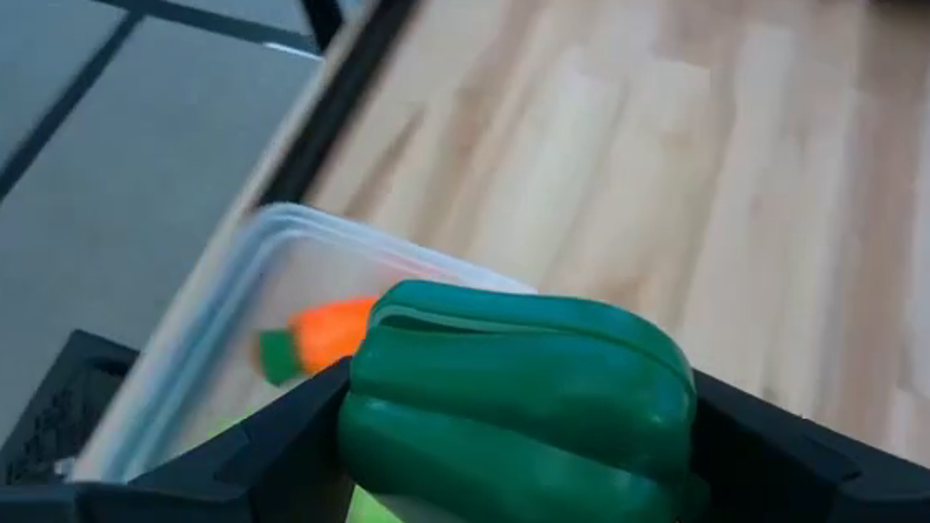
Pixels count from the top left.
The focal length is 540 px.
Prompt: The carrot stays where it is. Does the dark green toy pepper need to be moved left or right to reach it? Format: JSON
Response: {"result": "left"}

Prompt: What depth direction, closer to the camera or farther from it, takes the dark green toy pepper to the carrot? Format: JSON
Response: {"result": "farther"}

